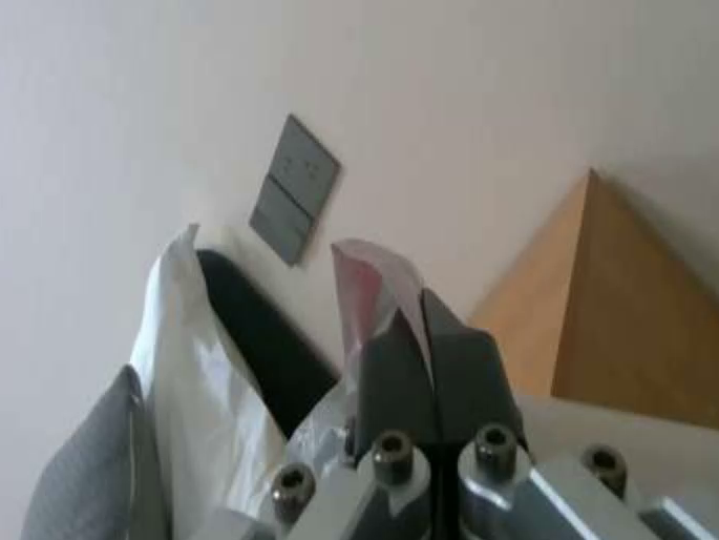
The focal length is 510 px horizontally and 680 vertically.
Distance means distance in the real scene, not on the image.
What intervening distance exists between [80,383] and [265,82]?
85.9cm

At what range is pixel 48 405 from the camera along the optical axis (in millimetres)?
1318

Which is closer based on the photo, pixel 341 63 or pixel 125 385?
pixel 341 63

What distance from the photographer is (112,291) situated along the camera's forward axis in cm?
105.5

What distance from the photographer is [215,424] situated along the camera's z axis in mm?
775

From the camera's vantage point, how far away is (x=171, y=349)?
0.802 m

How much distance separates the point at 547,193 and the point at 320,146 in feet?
0.989

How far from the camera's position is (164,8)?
0.736 meters

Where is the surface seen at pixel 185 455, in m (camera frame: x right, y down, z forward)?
(-0.255, 0.205, 0.764)

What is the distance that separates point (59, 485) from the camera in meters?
0.704

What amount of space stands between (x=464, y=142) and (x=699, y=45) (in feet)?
0.809

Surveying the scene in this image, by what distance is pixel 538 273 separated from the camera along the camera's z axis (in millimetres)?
504

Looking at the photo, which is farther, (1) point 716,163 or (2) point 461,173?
(2) point 461,173

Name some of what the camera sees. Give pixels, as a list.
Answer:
- bag (366, 273)

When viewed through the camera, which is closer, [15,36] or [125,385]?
[125,385]

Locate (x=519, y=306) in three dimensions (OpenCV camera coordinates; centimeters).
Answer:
(15.8, 2.7, 50.2)

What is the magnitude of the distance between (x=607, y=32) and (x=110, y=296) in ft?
3.171

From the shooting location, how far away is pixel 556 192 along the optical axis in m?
0.580
